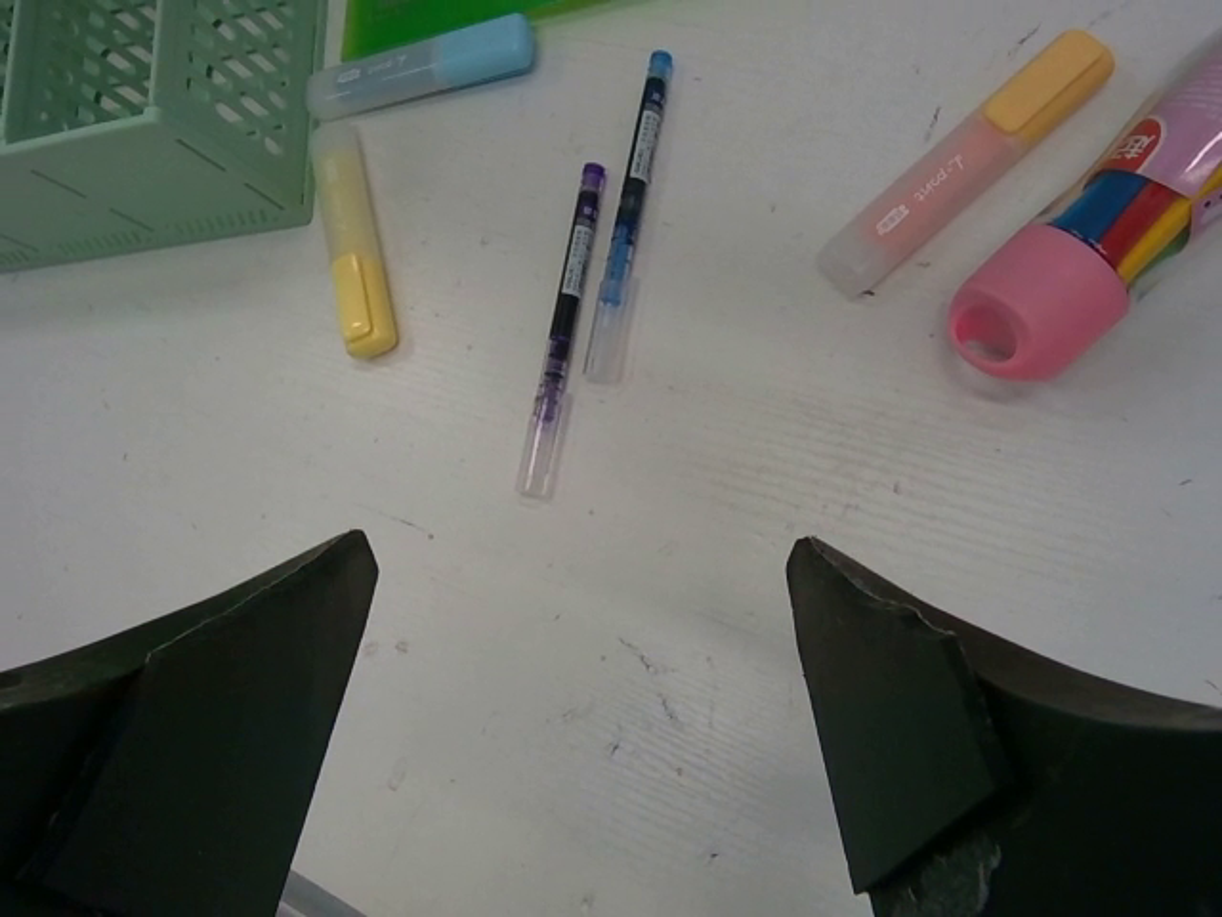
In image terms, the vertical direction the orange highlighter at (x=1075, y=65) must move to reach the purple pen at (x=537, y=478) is down.
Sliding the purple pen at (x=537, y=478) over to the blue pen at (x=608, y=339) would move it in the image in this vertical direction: up.
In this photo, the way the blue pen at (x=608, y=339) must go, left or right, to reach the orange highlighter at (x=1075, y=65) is right.
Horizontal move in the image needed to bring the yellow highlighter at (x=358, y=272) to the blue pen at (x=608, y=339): right.
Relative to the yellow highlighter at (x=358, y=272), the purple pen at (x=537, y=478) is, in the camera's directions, 3 inches right, 4 inches down and 1 inch back.
